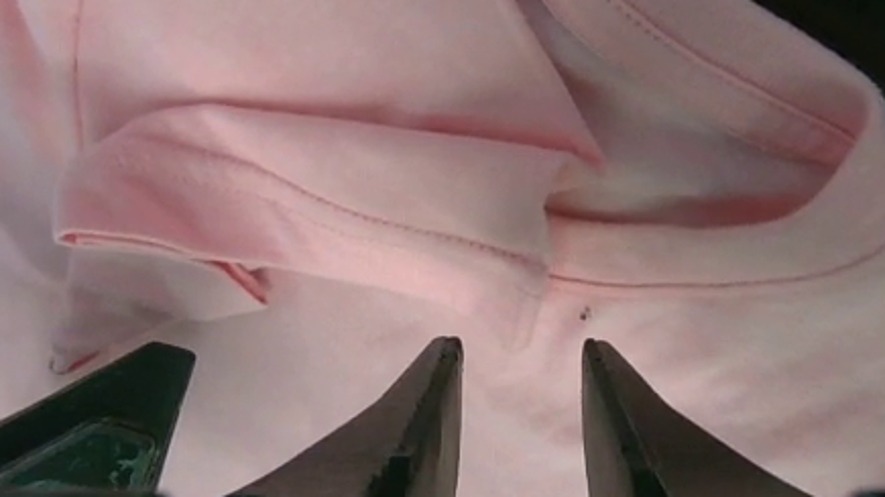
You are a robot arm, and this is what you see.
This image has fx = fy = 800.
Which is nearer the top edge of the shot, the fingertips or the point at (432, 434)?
The fingertips are nearer the top of the shot than the point at (432, 434).

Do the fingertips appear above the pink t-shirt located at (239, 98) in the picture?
No.

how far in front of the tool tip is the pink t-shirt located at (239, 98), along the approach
The forward offset of the pink t-shirt from the gripper's fingertips along the tool axis is 5.4 cm.

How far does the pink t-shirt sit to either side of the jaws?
The lateral offset of the pink t-shirt from the gripper fingertips is 6.0 cm left.

